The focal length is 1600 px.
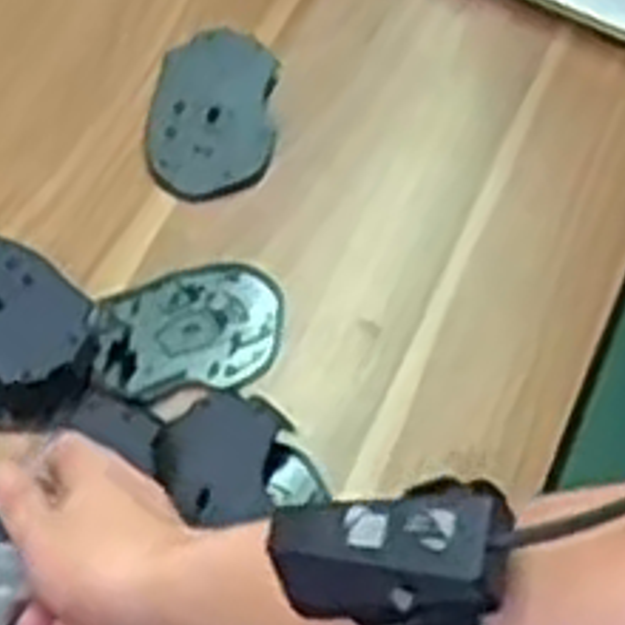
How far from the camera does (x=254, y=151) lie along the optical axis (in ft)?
3.052

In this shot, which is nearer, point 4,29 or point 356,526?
point 356,526

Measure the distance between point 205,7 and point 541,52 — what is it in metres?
0.208

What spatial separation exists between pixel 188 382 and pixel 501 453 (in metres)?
0.170

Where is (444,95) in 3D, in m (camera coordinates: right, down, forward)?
(0.079, -0.130, 0.956)

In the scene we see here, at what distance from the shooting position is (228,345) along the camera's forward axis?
0.877 metres

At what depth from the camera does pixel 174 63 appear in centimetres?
95.8

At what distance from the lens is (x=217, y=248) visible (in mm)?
915

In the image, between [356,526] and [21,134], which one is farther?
[21,134]

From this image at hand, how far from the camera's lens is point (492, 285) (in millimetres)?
907

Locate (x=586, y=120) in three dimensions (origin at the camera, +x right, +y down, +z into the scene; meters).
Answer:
(0.162, -0.114, 0.956)

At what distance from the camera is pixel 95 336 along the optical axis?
2.807 feet

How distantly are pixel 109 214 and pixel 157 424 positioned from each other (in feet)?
0.496

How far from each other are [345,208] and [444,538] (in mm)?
461

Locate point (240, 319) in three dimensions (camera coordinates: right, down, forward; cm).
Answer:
(-4.0, 0.4, 88.6)

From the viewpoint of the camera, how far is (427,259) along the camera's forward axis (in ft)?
2.984

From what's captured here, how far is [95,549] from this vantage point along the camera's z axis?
1.945ft

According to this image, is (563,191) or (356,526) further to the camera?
(563,191)

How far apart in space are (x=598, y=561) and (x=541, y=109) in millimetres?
520

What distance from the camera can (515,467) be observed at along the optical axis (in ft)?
2.867

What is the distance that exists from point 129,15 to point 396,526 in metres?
0.578
